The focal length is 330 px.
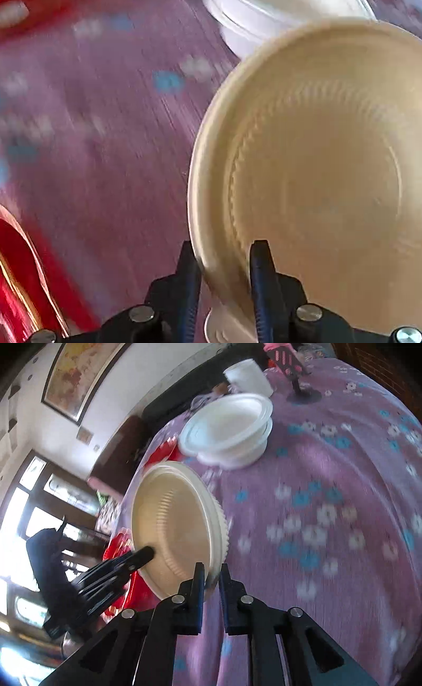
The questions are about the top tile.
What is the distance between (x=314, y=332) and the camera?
68 millimetres

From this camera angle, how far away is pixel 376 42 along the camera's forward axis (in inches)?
4.97

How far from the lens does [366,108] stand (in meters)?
0.14

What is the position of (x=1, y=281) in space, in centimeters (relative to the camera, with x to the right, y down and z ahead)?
(-10.7, 5.6, 13.4)

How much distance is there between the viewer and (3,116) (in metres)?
0.21

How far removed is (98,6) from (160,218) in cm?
24.6

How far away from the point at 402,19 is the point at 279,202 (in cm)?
42.7

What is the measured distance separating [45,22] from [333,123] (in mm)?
293

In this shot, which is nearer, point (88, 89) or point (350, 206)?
point (350, 206)

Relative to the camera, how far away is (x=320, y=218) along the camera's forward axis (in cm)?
13.9

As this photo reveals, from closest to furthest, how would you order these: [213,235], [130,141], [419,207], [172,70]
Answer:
[213,235] < [419,207] < [130,141] < [172,70]

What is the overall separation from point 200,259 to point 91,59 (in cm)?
21.1

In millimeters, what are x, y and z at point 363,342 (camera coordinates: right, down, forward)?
(39, 44, 69)

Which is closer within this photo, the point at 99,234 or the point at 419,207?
the point at 419,207

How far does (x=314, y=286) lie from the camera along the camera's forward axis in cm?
13.0

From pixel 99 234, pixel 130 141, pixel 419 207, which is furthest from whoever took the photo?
pixel 130 141

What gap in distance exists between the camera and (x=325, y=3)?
0.850ft

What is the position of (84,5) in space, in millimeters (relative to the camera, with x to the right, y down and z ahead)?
(-137, -175, 297)

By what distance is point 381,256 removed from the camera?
13.5cm

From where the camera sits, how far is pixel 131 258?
17.3 centimetres

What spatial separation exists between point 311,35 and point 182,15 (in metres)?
0.22

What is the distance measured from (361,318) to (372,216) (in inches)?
1.91

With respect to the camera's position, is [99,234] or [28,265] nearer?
[28,265]
